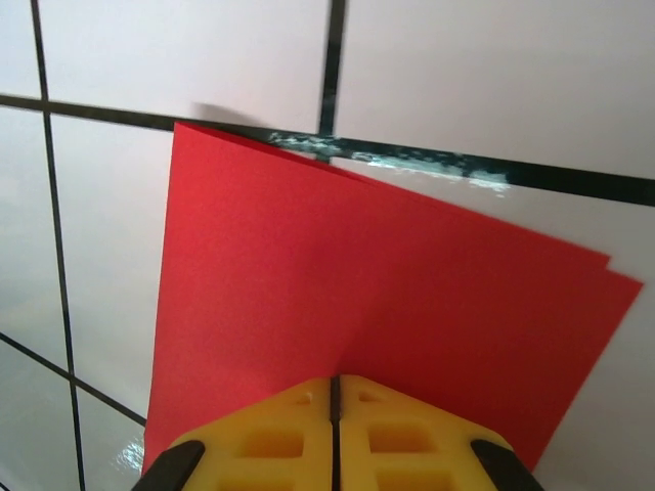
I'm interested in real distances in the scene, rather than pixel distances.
[request] How far would I have to move to get from point (303, 160) to point (14, 106) in a straight line? No need to be exact. Say it as you would aloud.
[reply] One hundred thirteen millimetres.
[request] Do you think point (442, 322) or point (14, 106) is closer to the camera?
[reply] Point (442, 322).
[request] depth of point (489, 99)
No need to be exact. Say it as you would aloud.
[reply] Sixty-seven millimetres.
[request] Judge whether point (289, 88) lies more than 36 millimetres away from the camera. Write 1 for yes and 0 for no.
[reply] 1
[request] Is the separation between point (303, 160) and the camera under 200 millimetres? Write 1 for yes and 0 for no.
[reply] 1
